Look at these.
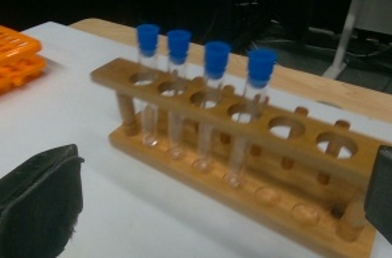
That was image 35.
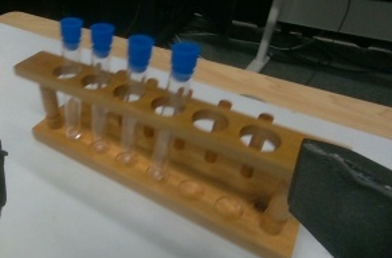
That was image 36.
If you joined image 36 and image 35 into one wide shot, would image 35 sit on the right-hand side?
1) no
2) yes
1
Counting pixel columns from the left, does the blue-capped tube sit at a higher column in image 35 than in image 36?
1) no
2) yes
2
